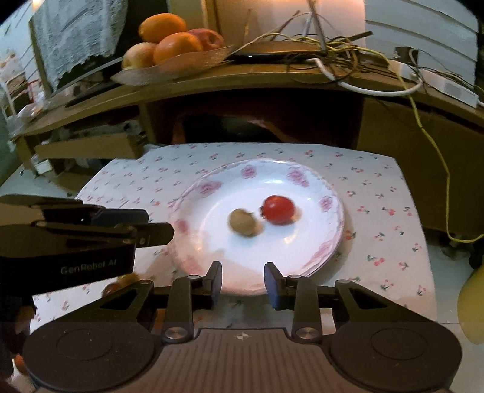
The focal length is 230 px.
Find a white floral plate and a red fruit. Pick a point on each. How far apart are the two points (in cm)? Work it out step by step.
White floral plate: at (299, 247), depth ≈ 21.4 cm
Red fruit: at (278, 209), depth ≈ 22.5 cm
Difference in the image plane ≈ 4.3 cm
Depth difference = 22.5 - 21.4 = 1.1 cm
Straight-line distance = √(difference in the image plane² + depth difference²) = √(4.3² + 1.1²) = 4.4 cm
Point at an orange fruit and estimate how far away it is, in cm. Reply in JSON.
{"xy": [177, 44], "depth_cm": 26.6}
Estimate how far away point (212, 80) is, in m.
0.30
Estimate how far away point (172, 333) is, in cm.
5.6
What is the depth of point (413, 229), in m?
0.21
